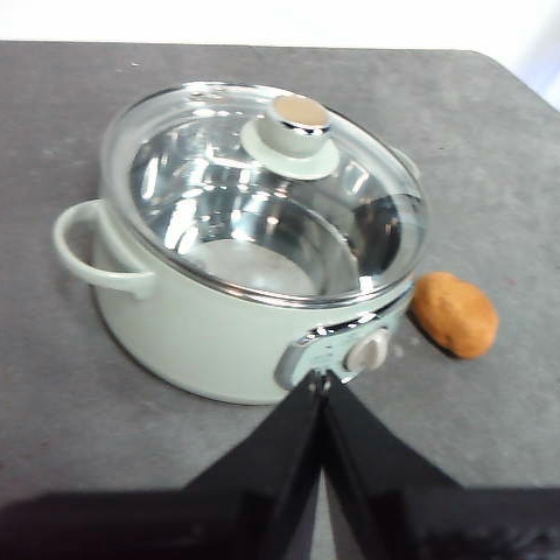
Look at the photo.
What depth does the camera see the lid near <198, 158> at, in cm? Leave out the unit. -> 43.7
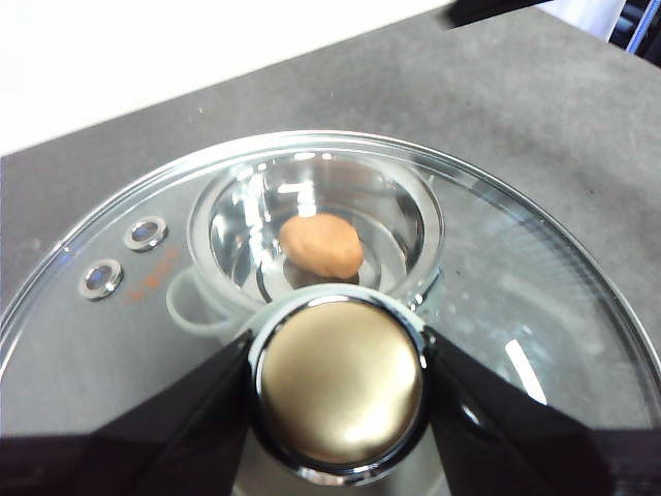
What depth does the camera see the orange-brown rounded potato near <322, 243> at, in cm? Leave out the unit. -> 45.5
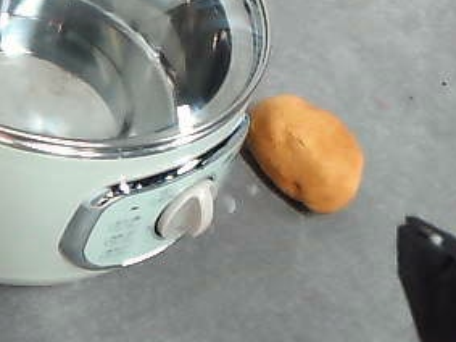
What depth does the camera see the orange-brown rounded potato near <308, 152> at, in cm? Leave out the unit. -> 49.9
